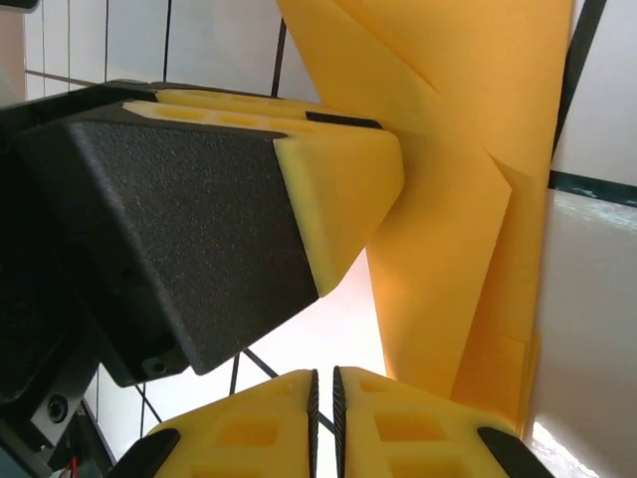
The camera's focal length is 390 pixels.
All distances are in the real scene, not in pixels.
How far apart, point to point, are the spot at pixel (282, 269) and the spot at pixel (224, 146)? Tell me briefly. About 26 millimeters apart.
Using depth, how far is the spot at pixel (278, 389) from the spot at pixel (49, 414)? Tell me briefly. That's roughly 48 millimeters.
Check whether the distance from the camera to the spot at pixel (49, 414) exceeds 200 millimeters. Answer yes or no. No
